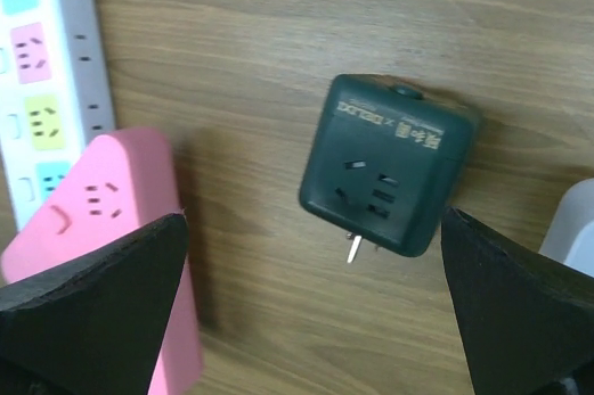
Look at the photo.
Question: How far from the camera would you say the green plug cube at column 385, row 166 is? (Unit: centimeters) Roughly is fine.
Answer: About 16 centimeters

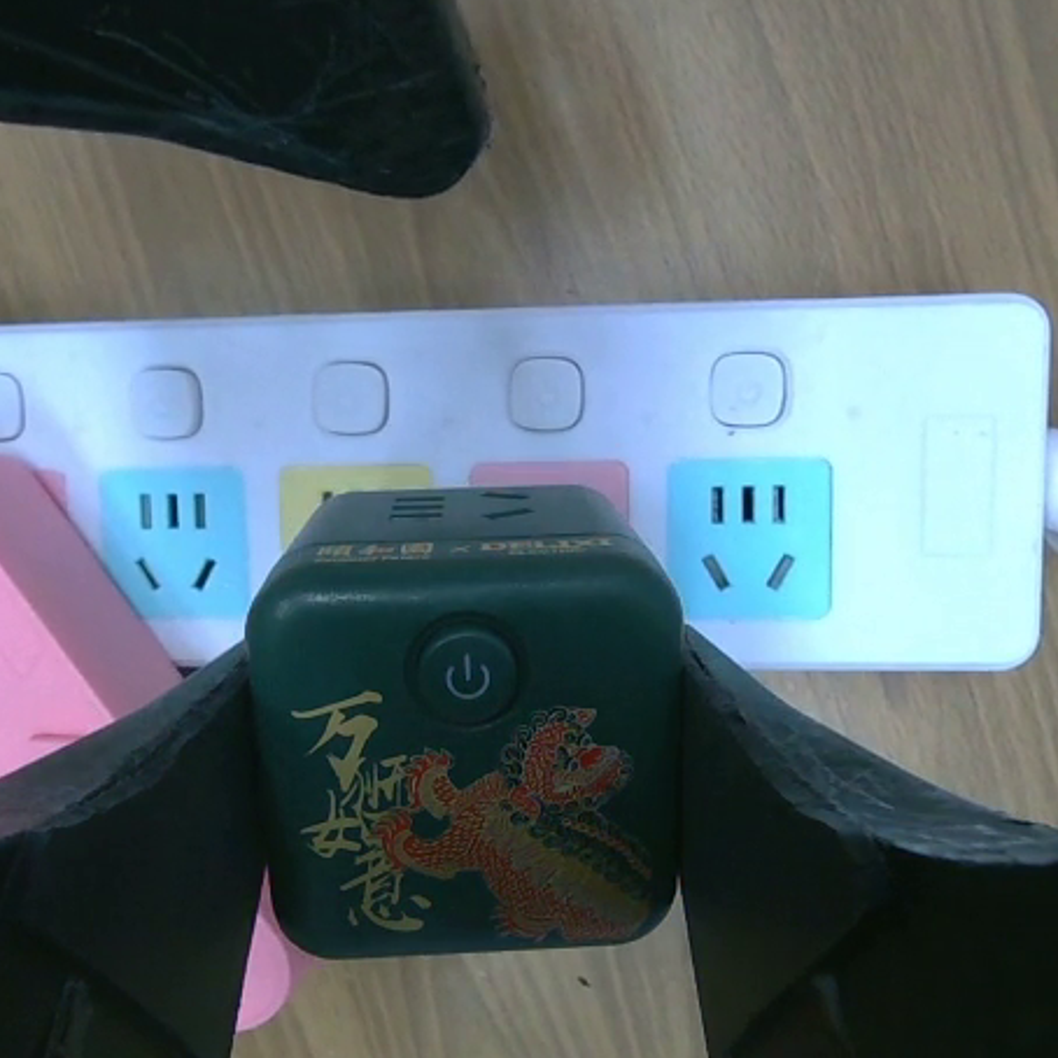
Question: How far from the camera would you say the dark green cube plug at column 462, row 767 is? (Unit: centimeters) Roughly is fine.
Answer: About 12 centimeters

